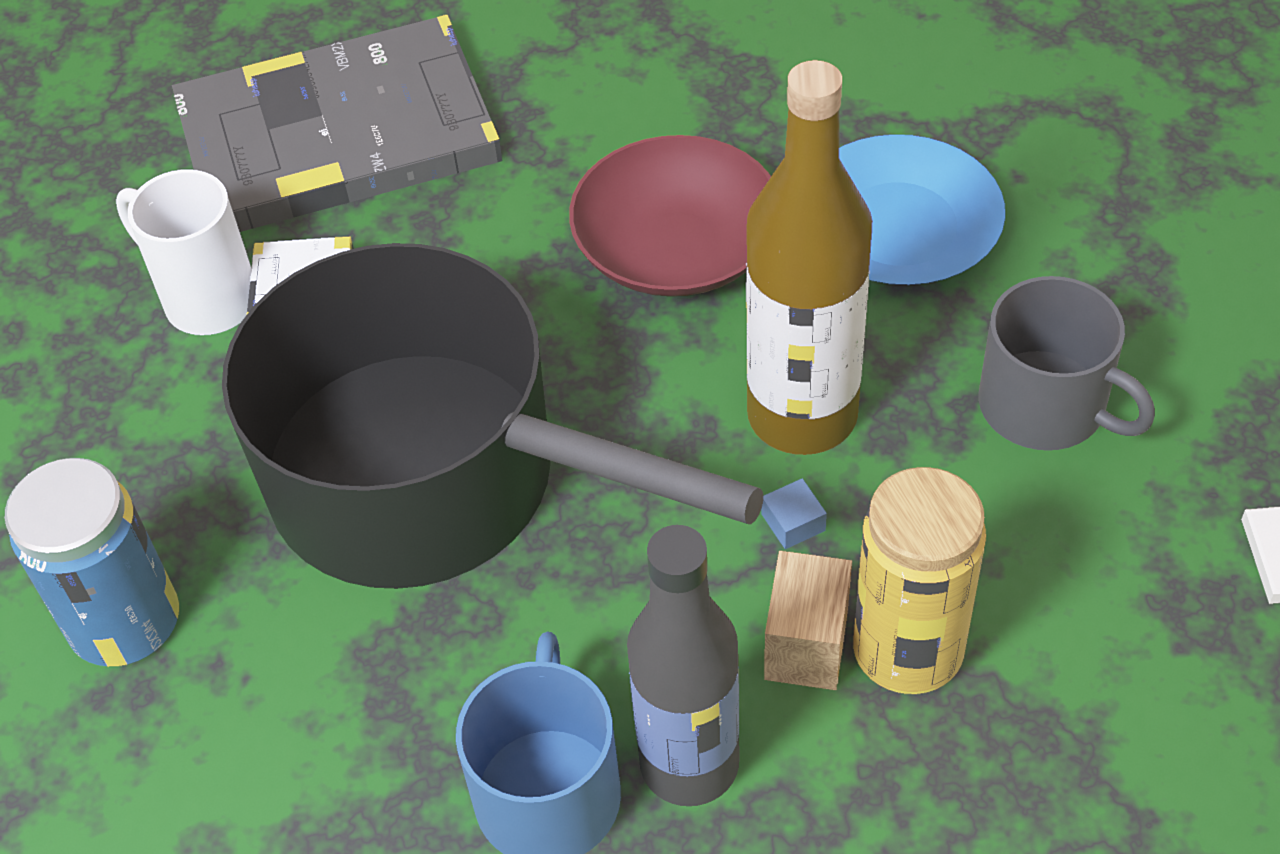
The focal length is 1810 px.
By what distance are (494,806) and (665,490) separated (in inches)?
8.02

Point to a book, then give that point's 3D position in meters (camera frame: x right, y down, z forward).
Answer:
(338, 122), at (-0.234, -0.236, 1.405)

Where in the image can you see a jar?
(918, 579)

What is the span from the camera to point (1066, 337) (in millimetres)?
1239

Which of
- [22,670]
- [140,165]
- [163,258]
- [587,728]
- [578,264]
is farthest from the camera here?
[140,165]

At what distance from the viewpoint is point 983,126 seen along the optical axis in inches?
55.10

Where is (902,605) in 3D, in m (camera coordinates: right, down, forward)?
(0.148, 0.101, 1.024)

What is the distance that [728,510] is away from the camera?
1.030 m

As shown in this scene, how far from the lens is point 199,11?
5.013 ft

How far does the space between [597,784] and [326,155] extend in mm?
594

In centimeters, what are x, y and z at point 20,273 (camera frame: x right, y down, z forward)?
(-46.4, -11.5, 135.6)

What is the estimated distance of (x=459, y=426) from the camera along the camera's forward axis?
1243 millimetres

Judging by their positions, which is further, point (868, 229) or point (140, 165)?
point (140, 165)

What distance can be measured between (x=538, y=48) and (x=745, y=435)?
16.90 inches

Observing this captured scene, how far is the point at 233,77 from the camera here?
1.442 metres

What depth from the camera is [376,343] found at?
1266mm

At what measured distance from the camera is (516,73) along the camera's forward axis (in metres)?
1.462

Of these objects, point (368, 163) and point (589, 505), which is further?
point (368, 163)

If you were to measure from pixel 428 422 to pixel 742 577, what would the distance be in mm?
248
